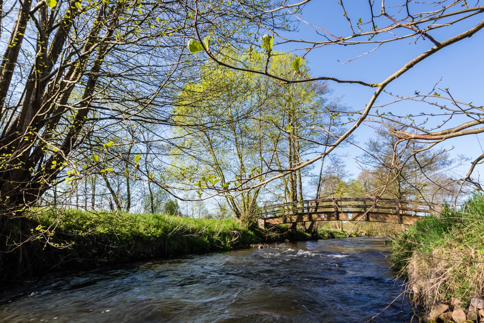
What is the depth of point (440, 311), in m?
3.947
